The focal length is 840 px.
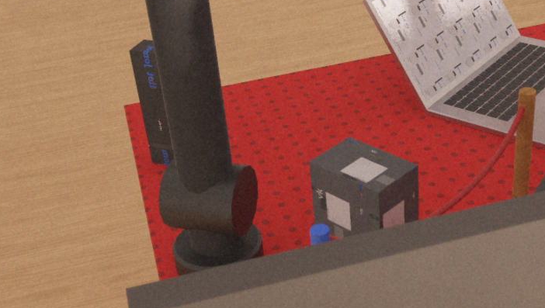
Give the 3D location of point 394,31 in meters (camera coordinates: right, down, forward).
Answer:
(0.192, -0.192, 1.318)

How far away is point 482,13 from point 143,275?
1.27 metres

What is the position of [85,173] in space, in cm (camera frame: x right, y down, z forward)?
(-62.5, 6.5, 282.3)

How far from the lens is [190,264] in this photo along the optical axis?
3.307ft

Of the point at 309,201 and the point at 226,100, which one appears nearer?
the point at 309,201

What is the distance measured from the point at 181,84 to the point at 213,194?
141 mm

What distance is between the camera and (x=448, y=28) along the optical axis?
55.03 inches

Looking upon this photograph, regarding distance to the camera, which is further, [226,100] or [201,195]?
[226,100]

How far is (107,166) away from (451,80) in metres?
1.71

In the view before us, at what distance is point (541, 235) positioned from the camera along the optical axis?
1.268ft

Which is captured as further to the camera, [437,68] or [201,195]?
[437,68]

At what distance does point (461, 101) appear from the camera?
1327 millimetres

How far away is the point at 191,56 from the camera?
879 mm

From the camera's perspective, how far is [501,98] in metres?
1.32

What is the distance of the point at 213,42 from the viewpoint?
902 millimetres

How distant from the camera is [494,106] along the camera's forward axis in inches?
51.26

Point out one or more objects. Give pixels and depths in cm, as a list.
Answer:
- laptop [486,59]: 143.9 cm

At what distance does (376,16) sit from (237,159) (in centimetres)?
30.8
